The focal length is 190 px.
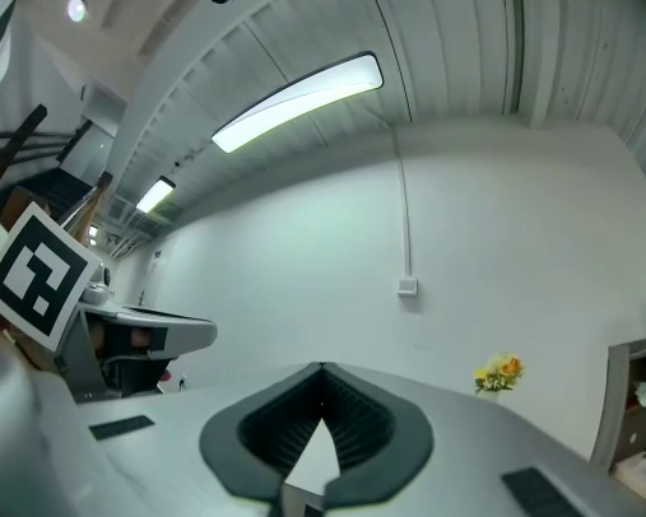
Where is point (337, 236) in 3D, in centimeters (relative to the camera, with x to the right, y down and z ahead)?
(8.4, -13.4, 114.8)

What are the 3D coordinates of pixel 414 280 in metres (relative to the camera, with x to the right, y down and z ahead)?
(0.403, 0.097, 0.796)

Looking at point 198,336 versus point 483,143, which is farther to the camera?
point 483,143

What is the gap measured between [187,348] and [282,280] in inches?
42.40

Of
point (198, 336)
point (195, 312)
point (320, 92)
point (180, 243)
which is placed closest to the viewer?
point (198, 336)

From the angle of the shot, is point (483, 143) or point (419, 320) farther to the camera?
point (483, 143)

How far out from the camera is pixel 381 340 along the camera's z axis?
0.815 metres

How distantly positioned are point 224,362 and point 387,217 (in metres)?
1.452

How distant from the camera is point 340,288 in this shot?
1007 millimetres

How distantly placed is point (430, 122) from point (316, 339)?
166.9 cm

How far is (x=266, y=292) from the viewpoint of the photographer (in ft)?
4.054

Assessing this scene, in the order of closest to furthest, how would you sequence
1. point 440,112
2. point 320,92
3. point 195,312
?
1. point 320,92
2. point 440,112
3. point 195,312

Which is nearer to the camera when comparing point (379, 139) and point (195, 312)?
point (379, 139)

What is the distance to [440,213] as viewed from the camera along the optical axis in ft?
2.965

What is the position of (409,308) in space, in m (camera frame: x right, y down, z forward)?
(0.391, 0.226, 0.811)

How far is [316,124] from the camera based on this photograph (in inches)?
55.75

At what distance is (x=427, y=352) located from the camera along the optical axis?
2.320 ft

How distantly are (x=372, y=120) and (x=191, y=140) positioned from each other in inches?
68.41

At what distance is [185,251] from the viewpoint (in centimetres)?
212.5

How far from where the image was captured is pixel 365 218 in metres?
1.103

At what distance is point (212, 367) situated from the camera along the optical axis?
1.226 m

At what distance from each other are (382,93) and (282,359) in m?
1.886

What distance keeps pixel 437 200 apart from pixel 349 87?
30.17 inches
